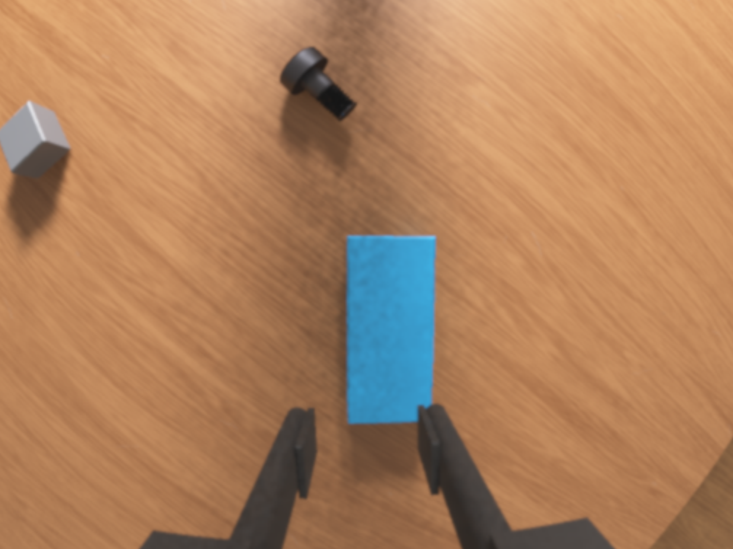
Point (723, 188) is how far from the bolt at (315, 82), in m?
0.324 metres
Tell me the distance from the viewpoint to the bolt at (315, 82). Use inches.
9.9 inches
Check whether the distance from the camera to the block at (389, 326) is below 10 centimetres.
Nope
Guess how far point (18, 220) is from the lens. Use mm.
270 millimetres
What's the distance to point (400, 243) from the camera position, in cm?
25.0 centimetres
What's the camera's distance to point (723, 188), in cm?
29.5 centimetres
